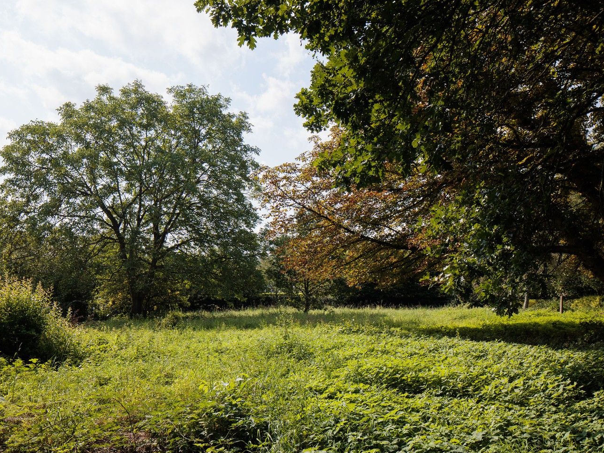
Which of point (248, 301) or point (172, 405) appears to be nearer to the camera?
point (172, 405)

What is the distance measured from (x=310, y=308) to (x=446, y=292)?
765 inches

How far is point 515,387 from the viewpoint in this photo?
5051 millimetres

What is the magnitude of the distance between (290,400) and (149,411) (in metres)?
1.71

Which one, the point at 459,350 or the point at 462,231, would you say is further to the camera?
the point at 459,350

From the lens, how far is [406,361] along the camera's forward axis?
6120mm

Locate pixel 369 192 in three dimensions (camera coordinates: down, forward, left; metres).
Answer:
(-0.98, 10.17, -1.93)

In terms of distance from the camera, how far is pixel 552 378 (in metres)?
5.32

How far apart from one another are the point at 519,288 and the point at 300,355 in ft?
14.7

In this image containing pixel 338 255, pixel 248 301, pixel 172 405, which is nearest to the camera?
pixel 172 405

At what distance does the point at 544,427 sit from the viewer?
374 centimetres

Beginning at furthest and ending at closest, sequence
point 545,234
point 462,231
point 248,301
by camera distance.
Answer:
1. point 248,301
2. point 545,234
3. point 462,231

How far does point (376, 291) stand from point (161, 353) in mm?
26318

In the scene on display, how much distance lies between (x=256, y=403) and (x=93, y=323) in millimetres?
13960

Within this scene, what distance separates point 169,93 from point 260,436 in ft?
67.9

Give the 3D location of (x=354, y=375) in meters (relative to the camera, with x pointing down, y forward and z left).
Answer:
(2.34, 5.53, -0.81)

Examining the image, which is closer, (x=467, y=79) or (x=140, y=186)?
(x=467, y=79)

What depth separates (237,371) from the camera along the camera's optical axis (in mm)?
5816

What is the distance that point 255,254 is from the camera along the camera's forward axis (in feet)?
64.8

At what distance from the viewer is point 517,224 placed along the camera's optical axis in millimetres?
5541

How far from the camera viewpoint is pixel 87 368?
646 centimetres

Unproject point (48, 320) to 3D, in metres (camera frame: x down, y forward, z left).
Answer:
(2.39, 8.64, 6.44)

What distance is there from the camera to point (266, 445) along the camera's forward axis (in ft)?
11.6
